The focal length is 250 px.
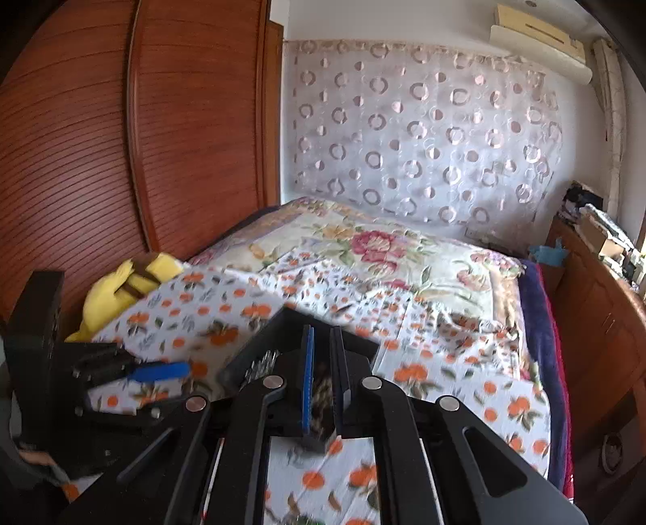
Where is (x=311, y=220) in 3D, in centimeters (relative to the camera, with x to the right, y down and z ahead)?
(-5.4, -26.5, 125.4)

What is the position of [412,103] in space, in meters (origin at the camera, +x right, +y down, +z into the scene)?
(0.685, -1.274, 1.463)

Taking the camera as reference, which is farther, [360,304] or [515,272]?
[515,272]

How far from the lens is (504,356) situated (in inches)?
21.22

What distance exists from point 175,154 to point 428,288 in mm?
1094

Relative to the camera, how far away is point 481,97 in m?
1.184

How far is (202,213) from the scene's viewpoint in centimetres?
99.5

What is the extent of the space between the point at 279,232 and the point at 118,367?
0.995m

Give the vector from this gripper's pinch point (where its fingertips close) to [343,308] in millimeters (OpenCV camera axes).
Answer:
(66, 74, 625)

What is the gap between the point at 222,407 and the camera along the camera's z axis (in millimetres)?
70

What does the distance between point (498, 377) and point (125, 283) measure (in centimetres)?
82.0

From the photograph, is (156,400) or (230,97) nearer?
(156,400)

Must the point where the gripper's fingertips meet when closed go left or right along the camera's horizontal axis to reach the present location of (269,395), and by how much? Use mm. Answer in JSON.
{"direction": "left", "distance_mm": 17}

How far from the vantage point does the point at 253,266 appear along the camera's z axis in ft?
2.893

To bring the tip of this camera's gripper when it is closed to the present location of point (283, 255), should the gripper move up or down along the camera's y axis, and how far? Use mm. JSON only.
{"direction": "up", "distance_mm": 105}

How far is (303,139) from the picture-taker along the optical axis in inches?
78.72

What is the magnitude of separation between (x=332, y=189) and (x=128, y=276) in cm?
189.1

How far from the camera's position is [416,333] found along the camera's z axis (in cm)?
66.9

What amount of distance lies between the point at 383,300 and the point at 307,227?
22.59 inches

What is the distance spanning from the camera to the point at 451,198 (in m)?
1.714

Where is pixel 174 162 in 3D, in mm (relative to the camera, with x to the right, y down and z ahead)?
(-569, -426, 768)

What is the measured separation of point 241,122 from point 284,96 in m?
1.199

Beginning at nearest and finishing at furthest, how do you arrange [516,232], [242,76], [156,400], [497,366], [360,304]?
1. [156,400]
2. [497,366]
3. [360,304]
4. [242,76]
5. [516,232]

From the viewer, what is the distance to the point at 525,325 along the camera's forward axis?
69.1 cm

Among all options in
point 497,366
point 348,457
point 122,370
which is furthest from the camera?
point 497,366

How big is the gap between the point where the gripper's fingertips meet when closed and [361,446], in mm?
166

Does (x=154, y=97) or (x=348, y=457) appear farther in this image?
(x=154, y=97)
